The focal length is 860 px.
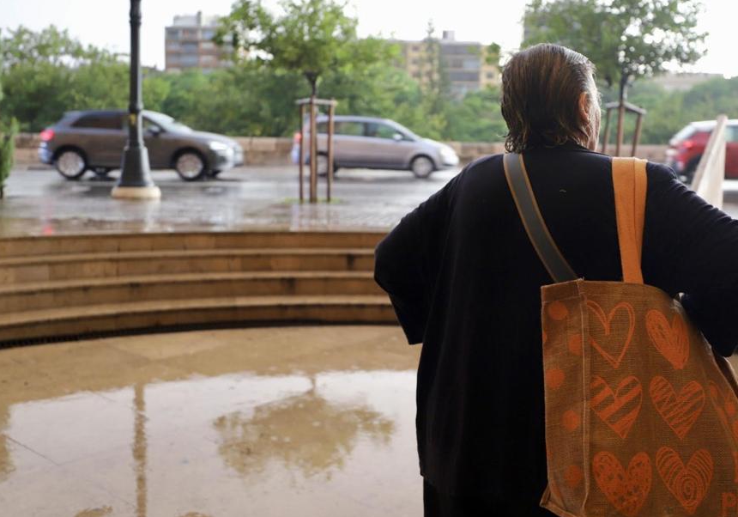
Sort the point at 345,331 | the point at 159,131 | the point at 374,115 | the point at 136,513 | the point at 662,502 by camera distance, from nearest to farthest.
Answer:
1. the point at 662,502
2. the point at 136,513
3. the point at 345,331
4. the point at 159,131
5. the point at 374,115

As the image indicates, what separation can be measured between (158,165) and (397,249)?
1672cm

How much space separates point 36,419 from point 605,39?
1412cm

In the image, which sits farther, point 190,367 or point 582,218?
point 190,367

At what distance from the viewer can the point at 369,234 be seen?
7562 mm

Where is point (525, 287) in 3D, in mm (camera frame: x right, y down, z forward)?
(311, 57, 1705)

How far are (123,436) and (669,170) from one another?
121 inches

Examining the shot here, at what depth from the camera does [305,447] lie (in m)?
3.94

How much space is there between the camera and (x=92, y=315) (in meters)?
6.11

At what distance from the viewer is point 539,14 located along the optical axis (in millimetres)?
18658

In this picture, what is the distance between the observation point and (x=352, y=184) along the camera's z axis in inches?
679

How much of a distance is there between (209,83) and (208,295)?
43.2 m

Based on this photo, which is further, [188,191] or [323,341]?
[188,191]

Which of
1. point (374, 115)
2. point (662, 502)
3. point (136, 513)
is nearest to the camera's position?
point (662, 502)

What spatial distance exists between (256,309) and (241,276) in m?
0.42

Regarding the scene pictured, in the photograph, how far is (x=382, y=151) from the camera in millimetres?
20039

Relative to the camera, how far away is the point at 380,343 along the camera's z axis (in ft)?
19.6

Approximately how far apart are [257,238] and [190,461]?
12.9 ft

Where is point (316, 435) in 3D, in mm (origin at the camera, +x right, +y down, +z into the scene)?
(-245, 825, 4083)

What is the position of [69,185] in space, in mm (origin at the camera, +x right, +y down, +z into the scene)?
(-5235, -1278, 15301)

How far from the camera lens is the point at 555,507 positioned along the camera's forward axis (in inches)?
63.5

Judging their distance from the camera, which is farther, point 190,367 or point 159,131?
point 159,131

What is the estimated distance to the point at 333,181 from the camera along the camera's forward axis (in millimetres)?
18363
